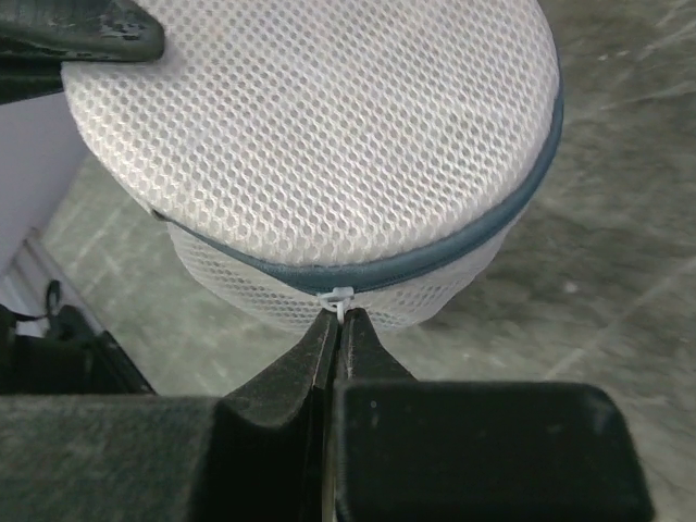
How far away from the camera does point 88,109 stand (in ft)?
0.462

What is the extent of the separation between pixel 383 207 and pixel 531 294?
15.6cm

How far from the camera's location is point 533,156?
0.147 meters

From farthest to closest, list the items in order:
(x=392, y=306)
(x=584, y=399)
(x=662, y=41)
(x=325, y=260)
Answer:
(x=662, y=41) > (x=392, y=306) > (x=325, y=260) > (x=584, y=399)

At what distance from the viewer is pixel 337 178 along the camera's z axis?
0.138 m

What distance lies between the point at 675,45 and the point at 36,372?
521 millimetres

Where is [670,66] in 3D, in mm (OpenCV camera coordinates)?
(180, -108, 253)

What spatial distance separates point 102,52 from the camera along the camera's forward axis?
142mm

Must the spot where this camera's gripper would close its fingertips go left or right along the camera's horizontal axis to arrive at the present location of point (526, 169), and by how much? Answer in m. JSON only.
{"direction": "right", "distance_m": 0.056}

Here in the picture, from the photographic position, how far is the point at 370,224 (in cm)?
13.3

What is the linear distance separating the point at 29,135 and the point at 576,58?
0.636m

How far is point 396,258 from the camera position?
0.443 ft

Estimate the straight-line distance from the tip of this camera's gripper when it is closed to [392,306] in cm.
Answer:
1.6

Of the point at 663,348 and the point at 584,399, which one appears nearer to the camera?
the point at 584,399

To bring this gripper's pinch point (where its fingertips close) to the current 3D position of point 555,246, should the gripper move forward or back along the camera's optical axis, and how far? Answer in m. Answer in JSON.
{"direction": "forward", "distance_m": 0.109}

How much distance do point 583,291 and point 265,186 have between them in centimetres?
18.5

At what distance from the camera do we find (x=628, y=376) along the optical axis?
0.219 metres

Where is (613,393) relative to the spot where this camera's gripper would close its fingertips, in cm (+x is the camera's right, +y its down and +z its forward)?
(12.8, 4.5, 7.1)

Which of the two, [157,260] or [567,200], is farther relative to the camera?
[157,260]

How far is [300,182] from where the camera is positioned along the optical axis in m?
0.136

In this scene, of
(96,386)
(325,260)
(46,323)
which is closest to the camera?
(325,260)

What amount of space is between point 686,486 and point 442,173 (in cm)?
17.8

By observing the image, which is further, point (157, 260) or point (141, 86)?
point (157, 260)

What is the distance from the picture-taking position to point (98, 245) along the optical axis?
544mm

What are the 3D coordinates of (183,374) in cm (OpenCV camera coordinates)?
(-13.6, 9.4, 39.4)

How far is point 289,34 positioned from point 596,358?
0.202 m

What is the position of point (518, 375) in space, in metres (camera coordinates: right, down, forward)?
(0.091, 0.061, 0.247)
